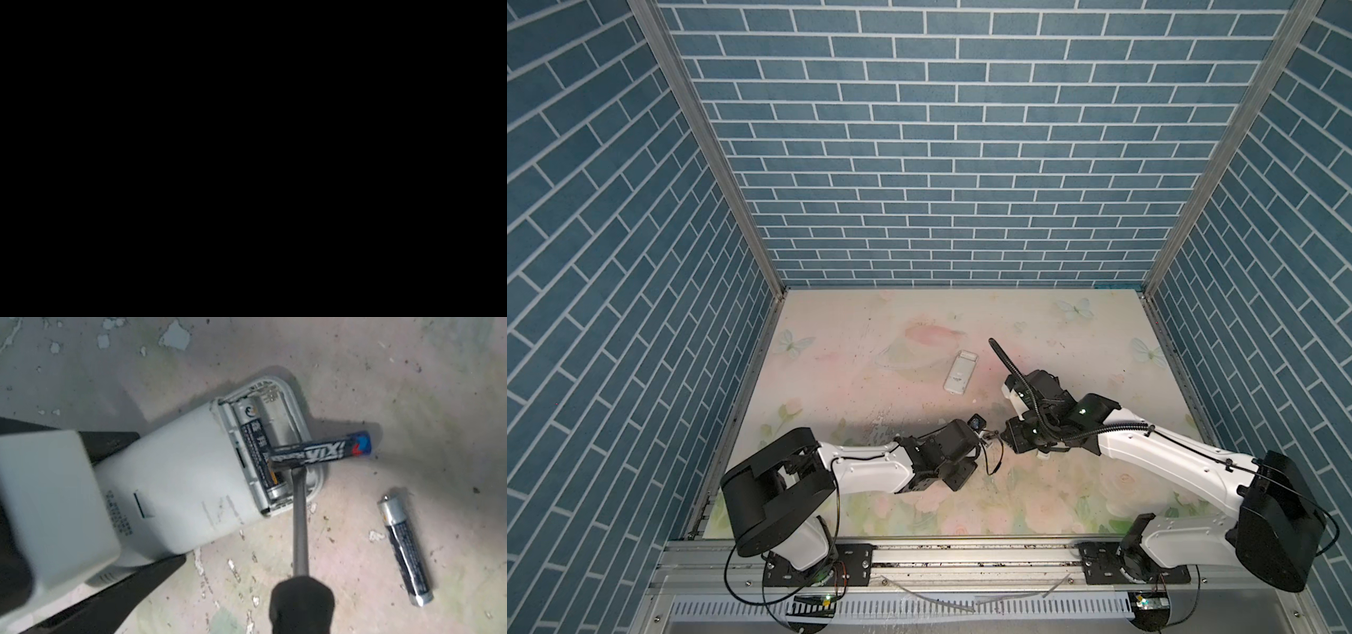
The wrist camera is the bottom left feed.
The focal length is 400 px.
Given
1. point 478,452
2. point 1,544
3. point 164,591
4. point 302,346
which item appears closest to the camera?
point 1,544

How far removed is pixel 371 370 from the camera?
0.167 meters

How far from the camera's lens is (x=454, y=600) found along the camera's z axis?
166mm

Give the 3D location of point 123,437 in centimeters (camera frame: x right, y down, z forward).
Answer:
(-5.9, -1.7, 19.6)

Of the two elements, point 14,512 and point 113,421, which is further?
point 113,421

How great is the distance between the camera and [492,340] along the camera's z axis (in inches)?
5.86

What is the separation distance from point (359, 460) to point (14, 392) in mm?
195

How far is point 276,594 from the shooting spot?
0.109m

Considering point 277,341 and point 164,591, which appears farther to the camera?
point 164,591

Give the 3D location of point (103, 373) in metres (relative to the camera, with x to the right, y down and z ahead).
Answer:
(-0.076, -0.050, 0.217)

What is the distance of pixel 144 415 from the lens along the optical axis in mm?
211

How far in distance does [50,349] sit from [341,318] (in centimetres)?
15.8

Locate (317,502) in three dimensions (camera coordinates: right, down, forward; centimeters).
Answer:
(3.0, 1.1, 18.3)

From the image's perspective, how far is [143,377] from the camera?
0.209m

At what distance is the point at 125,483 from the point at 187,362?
6.1 cm

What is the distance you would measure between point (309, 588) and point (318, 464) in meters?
0.082

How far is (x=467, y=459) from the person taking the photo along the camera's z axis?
158 millimetres

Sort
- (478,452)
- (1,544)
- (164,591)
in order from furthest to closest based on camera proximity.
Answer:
(164,591)
(478,452)
(1,544)

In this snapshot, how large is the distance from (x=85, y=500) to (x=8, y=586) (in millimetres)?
23

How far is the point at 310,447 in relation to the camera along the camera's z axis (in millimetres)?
169

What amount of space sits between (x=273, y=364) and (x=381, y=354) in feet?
0.159

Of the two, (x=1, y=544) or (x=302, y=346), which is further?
(x=302, y=346)

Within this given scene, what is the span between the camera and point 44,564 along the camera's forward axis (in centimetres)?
8.3
